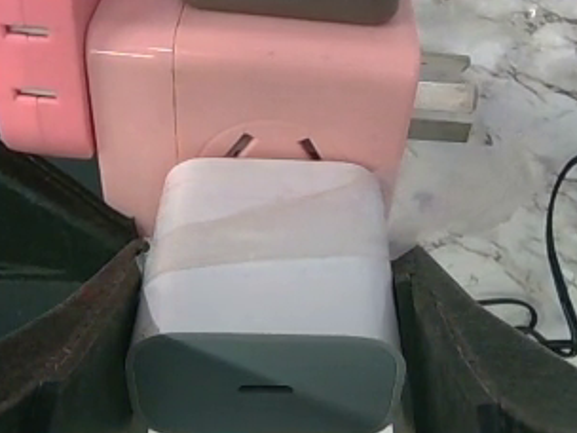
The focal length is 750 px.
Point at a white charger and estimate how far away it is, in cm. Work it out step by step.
Pixel: (264, 338)
Endpoints: (141, 298), (391, 298)
Apparent size = 391 - 141 = 250 px
Real size ≈ 3.8 cm
Depth = focal length × real size / apparent size = 750 × 3.8 / 250 = 11.4 cm
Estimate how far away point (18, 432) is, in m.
0.070
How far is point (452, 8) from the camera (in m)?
0.309
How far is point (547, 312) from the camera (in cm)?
29.1
